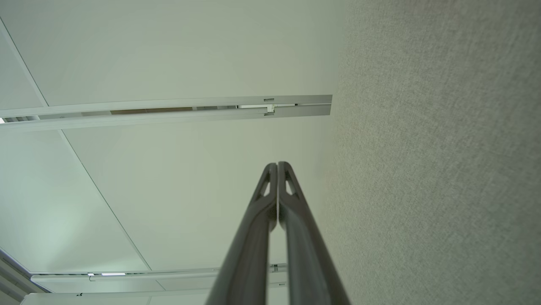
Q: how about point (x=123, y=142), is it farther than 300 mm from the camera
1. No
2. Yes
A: 2. Yes
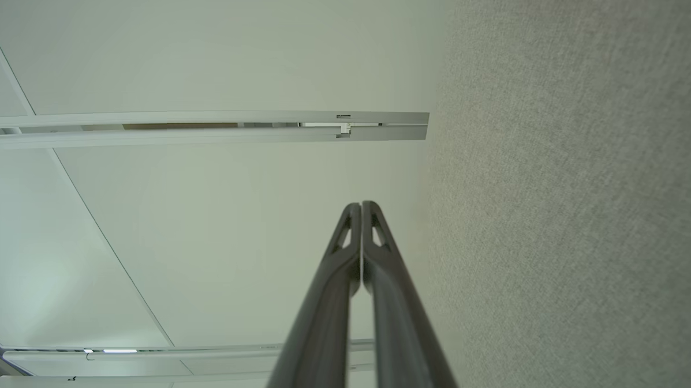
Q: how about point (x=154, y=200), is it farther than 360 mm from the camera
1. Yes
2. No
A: 1. Yes
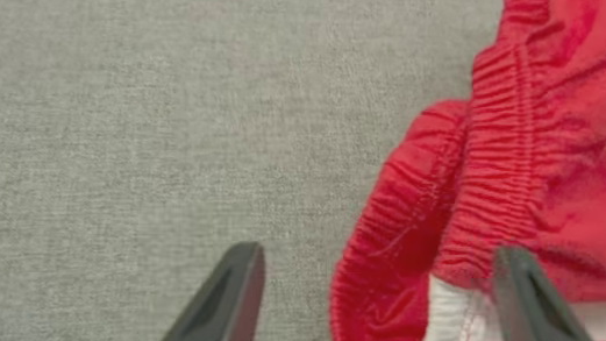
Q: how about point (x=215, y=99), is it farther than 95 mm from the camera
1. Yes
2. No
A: 1. Yes
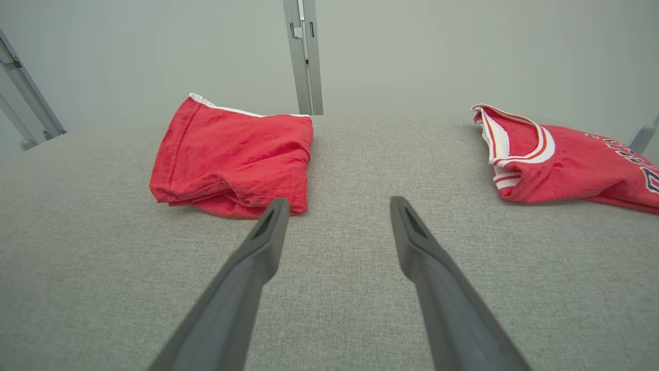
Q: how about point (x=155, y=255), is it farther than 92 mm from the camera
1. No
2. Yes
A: 2. Yes
